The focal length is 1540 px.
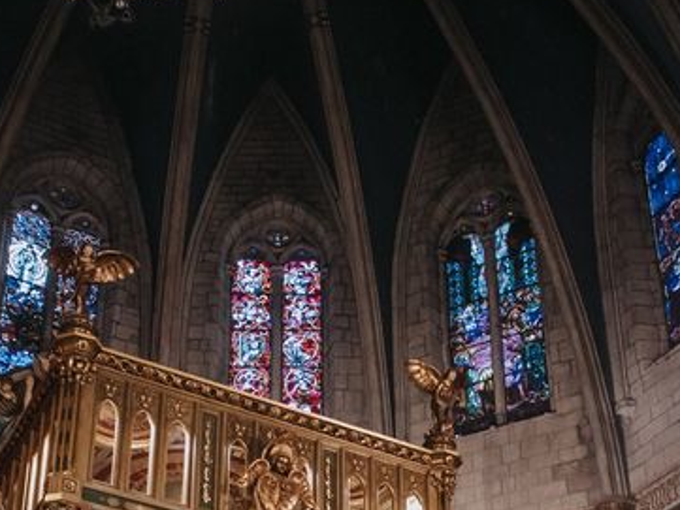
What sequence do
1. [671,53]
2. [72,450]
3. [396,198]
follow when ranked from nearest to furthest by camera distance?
[72,450] < [671,53] < [396,198]

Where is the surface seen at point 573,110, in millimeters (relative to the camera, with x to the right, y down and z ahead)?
(2630, -1632, 17315)

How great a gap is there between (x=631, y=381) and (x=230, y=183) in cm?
558

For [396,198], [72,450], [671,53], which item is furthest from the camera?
[396,198]

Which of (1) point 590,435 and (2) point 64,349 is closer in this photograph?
(2) point 64,349

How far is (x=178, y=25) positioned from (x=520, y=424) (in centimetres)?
632

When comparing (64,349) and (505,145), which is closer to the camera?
(64,349)

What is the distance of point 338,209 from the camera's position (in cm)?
1843

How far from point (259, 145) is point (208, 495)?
10.0 m

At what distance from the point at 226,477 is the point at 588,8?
811 cm

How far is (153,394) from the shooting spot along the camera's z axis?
9.44 m

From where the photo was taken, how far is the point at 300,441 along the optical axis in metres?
9.83

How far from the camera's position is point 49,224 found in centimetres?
1793

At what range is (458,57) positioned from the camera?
1736cm

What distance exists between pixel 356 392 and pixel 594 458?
2941mm

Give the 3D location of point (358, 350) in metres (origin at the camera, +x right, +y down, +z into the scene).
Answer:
(0.21, 1.09, 17.55)

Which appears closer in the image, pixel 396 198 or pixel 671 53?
pixel 671 53

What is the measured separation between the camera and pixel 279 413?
9.78 m

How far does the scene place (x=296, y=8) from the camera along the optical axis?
18.8 metres

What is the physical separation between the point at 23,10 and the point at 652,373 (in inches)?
321

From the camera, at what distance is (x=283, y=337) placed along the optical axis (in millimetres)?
17776

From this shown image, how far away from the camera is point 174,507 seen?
29.7 ft

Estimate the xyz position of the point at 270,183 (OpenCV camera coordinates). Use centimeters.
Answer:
(-85, -87, 1871)
